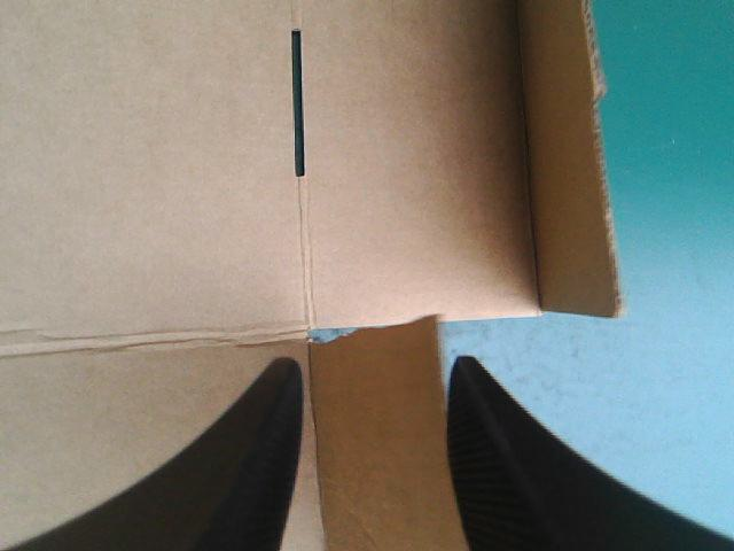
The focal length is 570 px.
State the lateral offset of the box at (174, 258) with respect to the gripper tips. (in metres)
left by 0.071 m
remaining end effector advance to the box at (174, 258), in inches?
3.5 in
